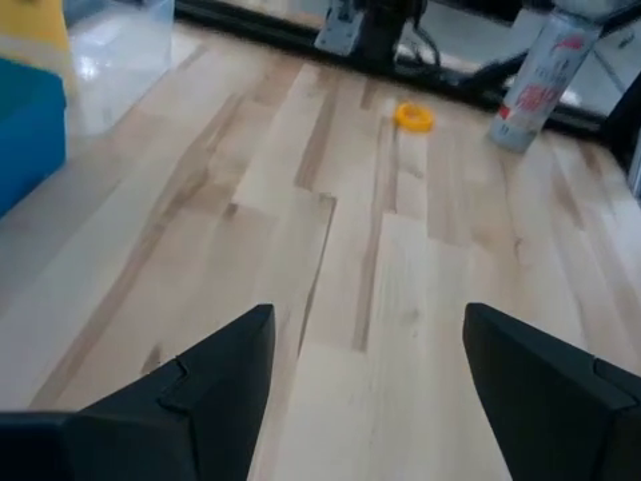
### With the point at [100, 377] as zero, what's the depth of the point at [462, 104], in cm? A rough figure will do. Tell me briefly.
Relative to the point at [100, 377], the point at [462, 104] is further back by 36 cm.

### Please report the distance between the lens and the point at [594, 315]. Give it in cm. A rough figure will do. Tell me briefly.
Measured from the camera, the point at [594, 315] is 36 cm away.

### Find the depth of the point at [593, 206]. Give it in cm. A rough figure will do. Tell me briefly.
The point at [593, 206] appears at a camera distance of 49 cm.

